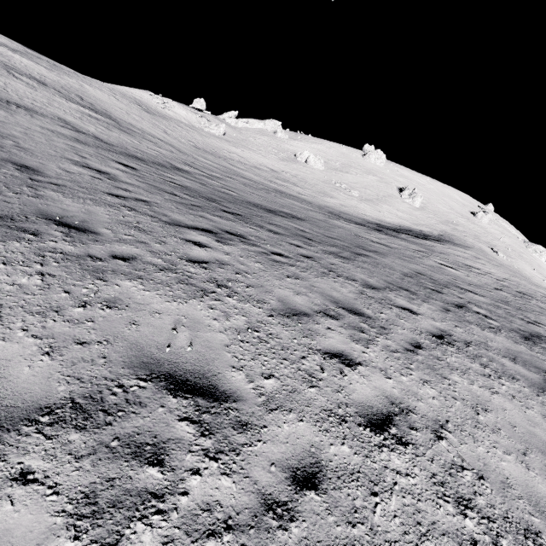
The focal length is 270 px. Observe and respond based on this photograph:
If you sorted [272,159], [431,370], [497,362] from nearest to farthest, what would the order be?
[431,370]
[497,362]
[272,159]

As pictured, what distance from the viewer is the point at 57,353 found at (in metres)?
2.58

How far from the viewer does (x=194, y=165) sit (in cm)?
2284

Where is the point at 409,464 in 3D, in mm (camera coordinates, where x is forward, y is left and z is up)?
(2957, -1474, -2075)

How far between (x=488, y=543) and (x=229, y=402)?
2710 millimetres

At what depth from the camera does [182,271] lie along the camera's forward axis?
4898 mm

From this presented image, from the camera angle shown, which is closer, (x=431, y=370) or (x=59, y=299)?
(x=59, y=299)

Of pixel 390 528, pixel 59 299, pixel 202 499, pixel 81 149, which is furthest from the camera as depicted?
pixel 81 149

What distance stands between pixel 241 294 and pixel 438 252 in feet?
77.2

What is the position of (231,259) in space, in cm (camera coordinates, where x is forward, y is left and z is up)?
(623, 94, 30)

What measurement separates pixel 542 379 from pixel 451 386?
3.76 metres

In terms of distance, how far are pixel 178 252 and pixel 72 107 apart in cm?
2549

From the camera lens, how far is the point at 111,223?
5.78 m

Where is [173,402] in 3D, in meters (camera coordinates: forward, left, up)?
(2.59, 0.94, -1.23)

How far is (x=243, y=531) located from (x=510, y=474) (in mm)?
3510

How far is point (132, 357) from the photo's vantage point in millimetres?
2854

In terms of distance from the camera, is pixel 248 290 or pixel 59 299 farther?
pixel 248 290

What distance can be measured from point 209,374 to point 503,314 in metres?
12.8

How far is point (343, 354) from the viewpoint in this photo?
4.34 m

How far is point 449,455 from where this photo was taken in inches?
129

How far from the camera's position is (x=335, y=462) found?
266 centimetres

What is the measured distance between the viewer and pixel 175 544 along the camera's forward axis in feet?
5.72
